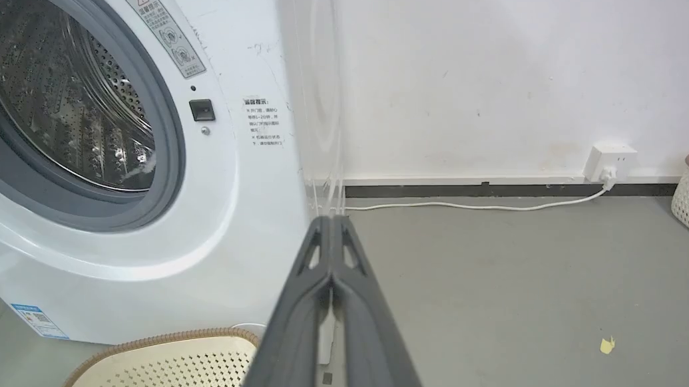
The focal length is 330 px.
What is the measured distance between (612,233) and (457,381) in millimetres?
586

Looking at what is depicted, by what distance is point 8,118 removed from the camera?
44.3cm

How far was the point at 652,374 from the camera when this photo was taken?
0.548 m

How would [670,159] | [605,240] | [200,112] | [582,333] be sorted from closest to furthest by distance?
[200,112]
[582,333]
[605,240]
[670,159]

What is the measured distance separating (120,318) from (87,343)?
201mm

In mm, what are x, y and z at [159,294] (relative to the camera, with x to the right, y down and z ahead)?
(-286, 156, 474)

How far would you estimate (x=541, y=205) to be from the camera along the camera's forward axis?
91.9 cm

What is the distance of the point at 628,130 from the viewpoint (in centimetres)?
84.7

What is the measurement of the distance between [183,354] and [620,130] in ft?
3.595

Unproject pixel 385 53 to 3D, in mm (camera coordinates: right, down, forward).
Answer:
(92, -326, 772)

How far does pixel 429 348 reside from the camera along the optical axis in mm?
607

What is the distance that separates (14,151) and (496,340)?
868 mm

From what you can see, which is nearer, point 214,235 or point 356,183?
point 214,235

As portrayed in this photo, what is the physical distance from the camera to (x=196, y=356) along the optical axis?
1.597ft

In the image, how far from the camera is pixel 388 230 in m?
0.884

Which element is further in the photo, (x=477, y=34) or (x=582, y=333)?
(x=477, y=34)

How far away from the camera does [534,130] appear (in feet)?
2.804

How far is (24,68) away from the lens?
45.8cm

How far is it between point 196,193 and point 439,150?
0.678 meters

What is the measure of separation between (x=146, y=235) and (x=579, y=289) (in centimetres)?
83.3

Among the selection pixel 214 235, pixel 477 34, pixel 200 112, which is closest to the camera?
pixel 200 112

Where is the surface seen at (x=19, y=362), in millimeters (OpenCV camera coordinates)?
(-678, 354, 594)

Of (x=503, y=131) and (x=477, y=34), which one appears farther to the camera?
(x=503, y=131)
